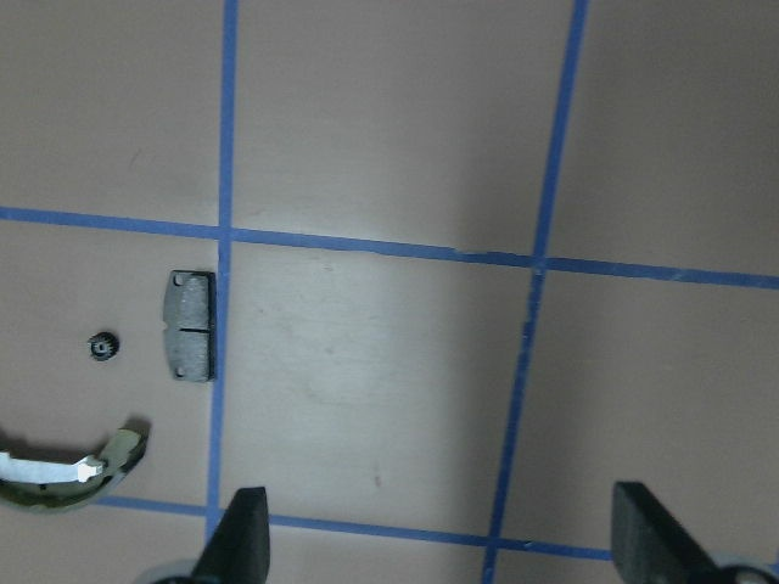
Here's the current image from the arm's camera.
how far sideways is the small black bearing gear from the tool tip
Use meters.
left: 0.243
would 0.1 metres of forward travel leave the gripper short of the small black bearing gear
Yes.
